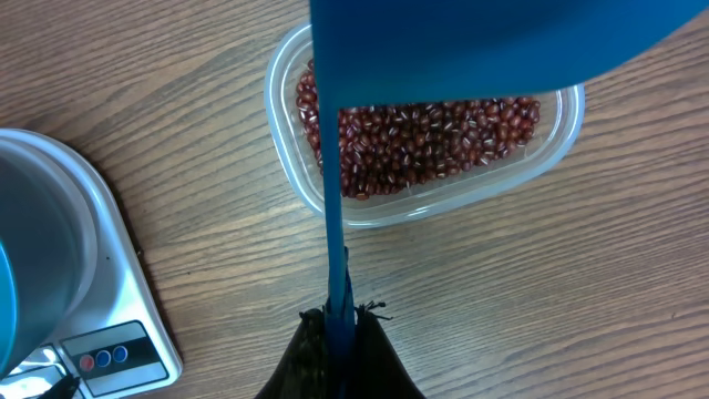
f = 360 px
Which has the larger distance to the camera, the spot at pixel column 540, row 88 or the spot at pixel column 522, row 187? The spot at pixel column 522, row 187
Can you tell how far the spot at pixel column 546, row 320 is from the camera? Roughly 27.4 centimetres
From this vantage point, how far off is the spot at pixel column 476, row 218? Roughly 26.6 centimetres
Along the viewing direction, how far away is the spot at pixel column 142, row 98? Roughly 26.4 centimetres
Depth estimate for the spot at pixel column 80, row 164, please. Roughly 25.5 centimetres
